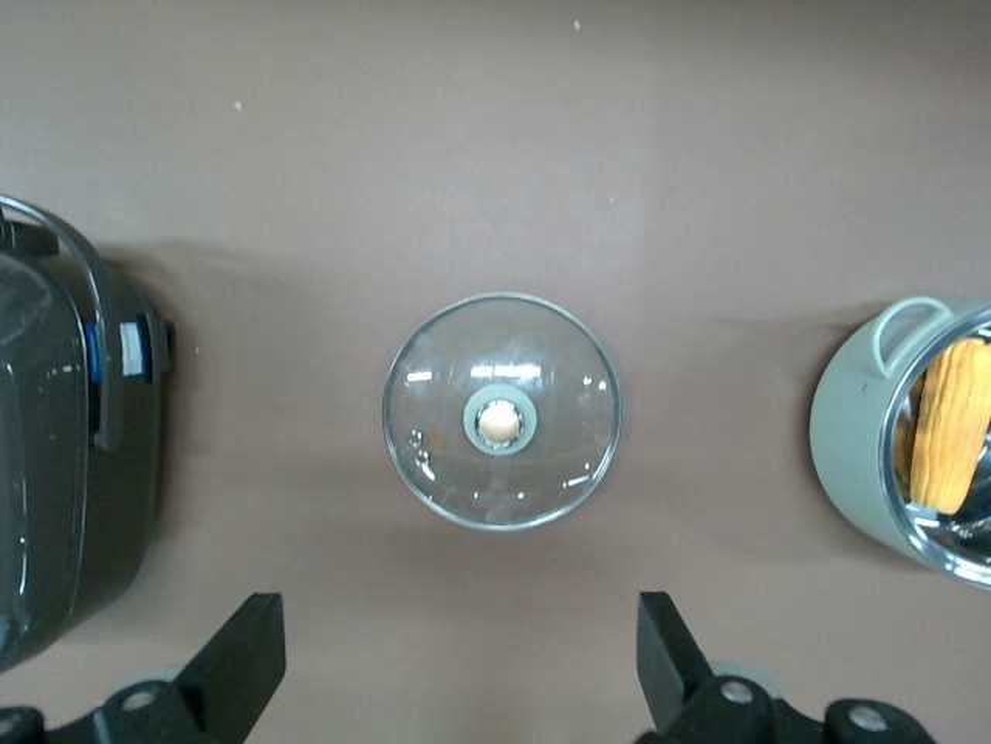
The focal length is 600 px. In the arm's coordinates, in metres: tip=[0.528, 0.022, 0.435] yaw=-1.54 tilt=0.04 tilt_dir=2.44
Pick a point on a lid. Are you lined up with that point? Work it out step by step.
Lid: pixel (500, 416)
Spot straight below the gripper: (502, 390)
Gap right in the picture ≈ -0.002 m
Gap up in the picture ≈ -0.020 m
Picture right, in the arm's axes = (cos(yaw), sin(yaw)) = (cos(-1.54), sin(-1.54)) = (0.031, -1.000)
Picture up, in the arm's axes = (-sin(yaw), cos(yaw)) = (1.000, 0.031)
Move = gap right × picture right + gap up × picture up = -0.002 × (0.031, -1.000) + (-0.020) × (1.000, 0.031) = (-0.020, 0.001) m
Goal = tip + move = (0.528, 0.022) + (-0.020, 0.001) = (0.508, 0.023) m
Distance to move = √((-0.020)² + 0.001²) = 0.02002 m
Lined up (within 0.02 m)? 0.02002 ≥ 0.02, so no
